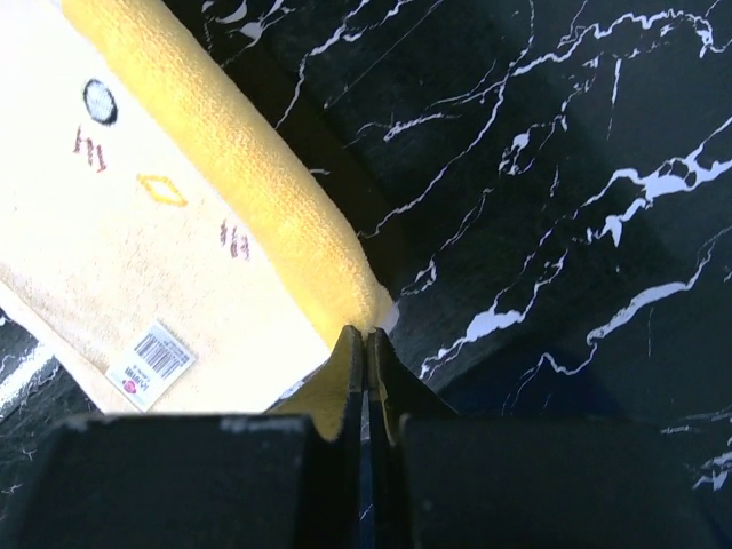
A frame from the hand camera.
When the point at (498,357) and the point at (574,485) are compared by camera distance, the farther is the point at (498,357).
The distance between the lens and the point at (209,384) is 9 inches.
The distance between the lens and the point at (271,63) is 8 inches.
Of the point at (579,33) and the point at (684,442), nearest the camera position is the point at (579,33).
Relative to the camera, the point at (646,273) sits at a depth of 8 inches.
The real-world distance between the point at (579,33) and the point at (271,63) is approximately 5 inches.
